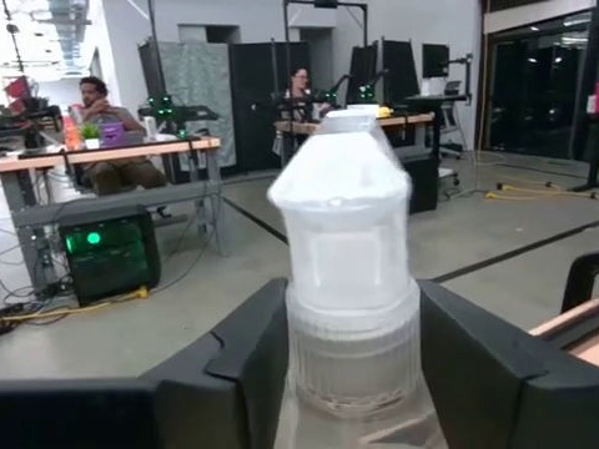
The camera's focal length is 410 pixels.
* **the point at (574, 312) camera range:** 443 mm
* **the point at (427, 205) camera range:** 3598 mm
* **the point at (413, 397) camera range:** 91 mm
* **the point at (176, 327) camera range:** 2207 mm
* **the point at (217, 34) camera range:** 4951 mm
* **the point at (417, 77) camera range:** 4087 mm
